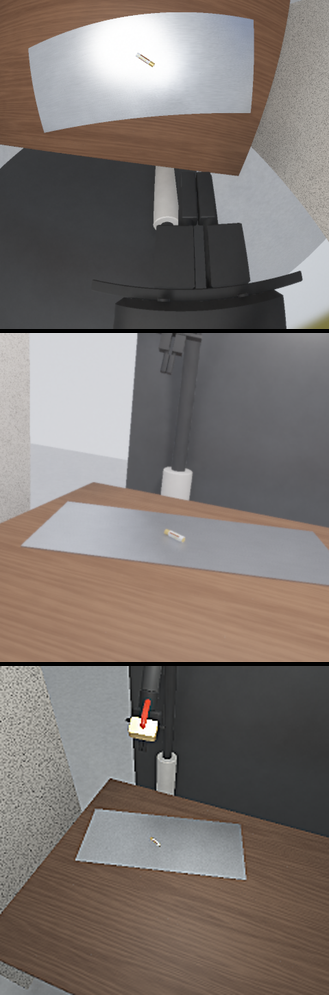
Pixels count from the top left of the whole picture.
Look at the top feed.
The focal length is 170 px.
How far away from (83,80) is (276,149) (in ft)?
2.205

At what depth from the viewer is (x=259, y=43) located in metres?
0.286

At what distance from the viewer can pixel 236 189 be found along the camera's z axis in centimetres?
167.3

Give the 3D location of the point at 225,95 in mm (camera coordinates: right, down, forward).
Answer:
(136, -157, 355)

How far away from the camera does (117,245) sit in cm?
49.8

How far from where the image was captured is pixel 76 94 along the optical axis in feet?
1.136

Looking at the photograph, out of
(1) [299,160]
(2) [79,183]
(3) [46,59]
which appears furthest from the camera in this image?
(2) [79,183]

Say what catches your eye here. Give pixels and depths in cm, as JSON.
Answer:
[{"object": "battery", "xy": [145, 59], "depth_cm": 30.7}]

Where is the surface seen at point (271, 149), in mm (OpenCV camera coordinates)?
(426, -60, 605)

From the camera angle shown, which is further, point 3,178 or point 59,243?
point 3,178

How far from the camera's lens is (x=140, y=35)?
0.287 m

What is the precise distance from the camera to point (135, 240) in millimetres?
528

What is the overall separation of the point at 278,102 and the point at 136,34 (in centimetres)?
59.1

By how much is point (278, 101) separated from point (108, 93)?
0.629 meters

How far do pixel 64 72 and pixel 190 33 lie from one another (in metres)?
0.291

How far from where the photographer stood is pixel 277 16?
241 millimetres

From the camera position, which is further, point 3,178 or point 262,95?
point 3,178

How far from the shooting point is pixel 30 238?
1.396ft
